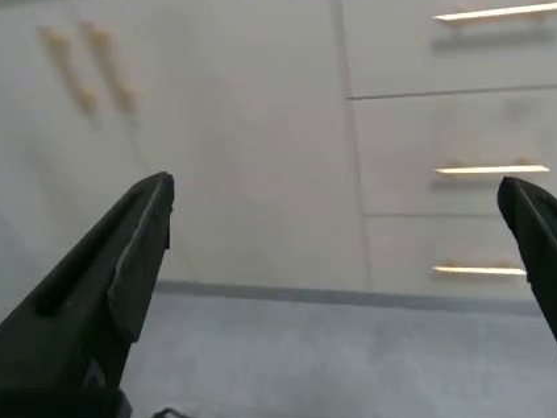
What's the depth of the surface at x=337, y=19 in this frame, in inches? 22.7 in
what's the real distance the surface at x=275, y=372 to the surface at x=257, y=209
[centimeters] 34.7 cm
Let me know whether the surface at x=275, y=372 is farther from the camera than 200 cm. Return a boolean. False
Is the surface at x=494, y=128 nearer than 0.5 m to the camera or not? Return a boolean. False
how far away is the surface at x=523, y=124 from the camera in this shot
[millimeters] 620 mm
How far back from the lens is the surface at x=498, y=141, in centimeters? 64.9 cm
